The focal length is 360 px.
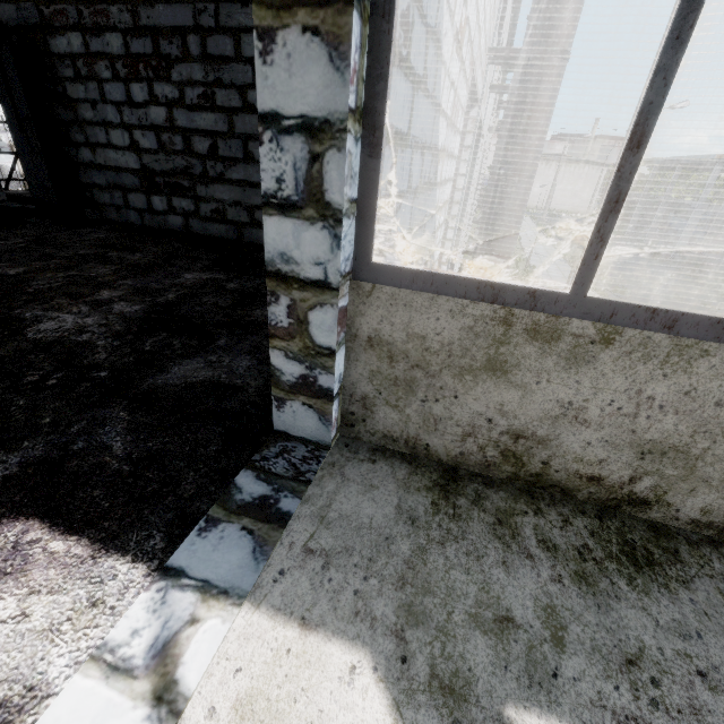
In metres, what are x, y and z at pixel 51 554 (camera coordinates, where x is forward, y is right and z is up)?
(1.17, -1.01, -0.63)

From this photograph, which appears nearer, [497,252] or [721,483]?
[721,483]

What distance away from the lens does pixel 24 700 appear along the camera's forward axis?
2.86 ft

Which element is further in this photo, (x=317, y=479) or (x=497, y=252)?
(x=497, y=252)

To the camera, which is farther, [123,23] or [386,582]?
[123,23]

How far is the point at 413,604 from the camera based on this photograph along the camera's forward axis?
114 centimetres

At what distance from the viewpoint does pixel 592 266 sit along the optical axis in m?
1.15

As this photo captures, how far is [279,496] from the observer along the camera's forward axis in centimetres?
145

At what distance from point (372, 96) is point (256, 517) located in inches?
58.5

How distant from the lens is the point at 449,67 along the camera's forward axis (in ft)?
8.65

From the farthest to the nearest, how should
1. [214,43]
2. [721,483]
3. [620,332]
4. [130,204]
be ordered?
[130,204] → [214,43] → [721,483] → [620,332]

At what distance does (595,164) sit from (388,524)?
254 ft

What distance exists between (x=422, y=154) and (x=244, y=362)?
69.5 inches

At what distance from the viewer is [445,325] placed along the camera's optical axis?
139 centimetres

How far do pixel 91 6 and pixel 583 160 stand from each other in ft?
245

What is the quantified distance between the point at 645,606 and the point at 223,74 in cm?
565

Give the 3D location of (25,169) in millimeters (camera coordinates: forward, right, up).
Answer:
(5438, -5055, 2897)

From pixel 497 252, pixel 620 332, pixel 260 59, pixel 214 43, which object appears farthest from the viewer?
pixel 497 252

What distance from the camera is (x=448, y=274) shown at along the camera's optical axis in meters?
1.30

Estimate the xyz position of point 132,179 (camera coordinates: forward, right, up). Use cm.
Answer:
(511, -323, 258)

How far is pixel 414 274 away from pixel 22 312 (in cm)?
301

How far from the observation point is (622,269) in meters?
27.5

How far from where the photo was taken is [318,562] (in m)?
1.24
